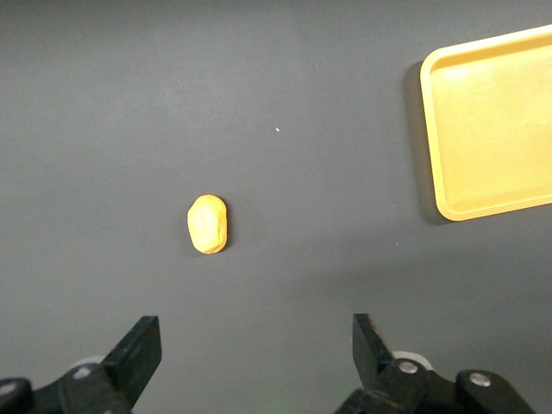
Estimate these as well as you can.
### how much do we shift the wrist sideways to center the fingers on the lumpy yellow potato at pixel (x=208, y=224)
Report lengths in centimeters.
left by 9.7

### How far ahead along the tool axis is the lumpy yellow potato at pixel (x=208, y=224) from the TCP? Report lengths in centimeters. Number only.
34.4

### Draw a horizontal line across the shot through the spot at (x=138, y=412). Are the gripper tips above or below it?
above

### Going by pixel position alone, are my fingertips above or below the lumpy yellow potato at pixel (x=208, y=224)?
below

